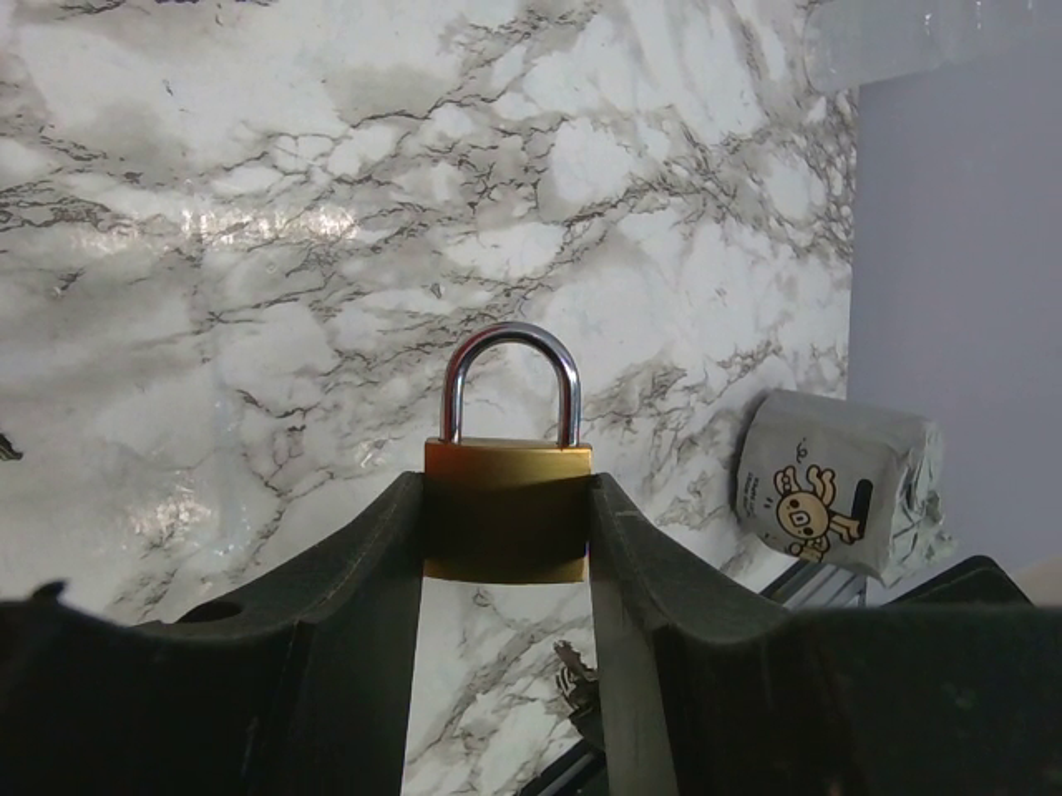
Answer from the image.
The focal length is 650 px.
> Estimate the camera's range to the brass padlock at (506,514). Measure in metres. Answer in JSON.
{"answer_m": 0.14}
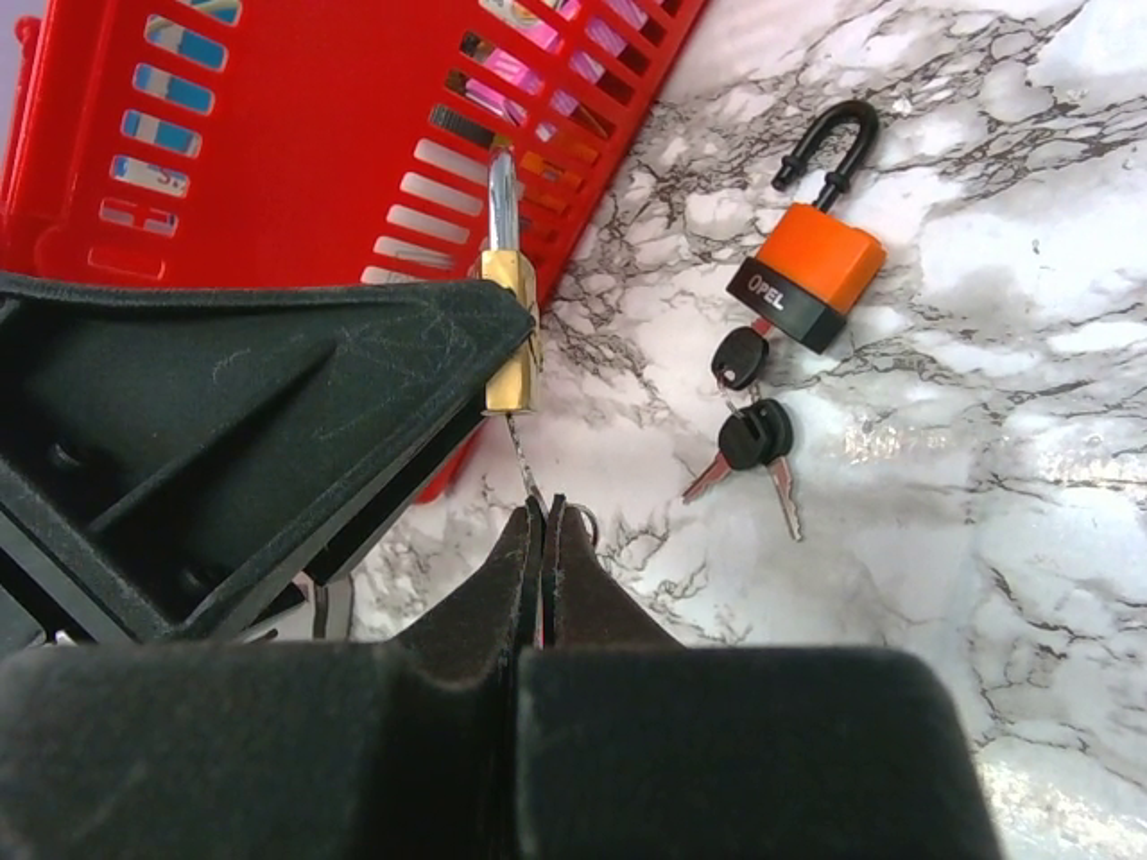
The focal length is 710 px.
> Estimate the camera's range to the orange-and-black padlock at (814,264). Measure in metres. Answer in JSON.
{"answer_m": 0.24}
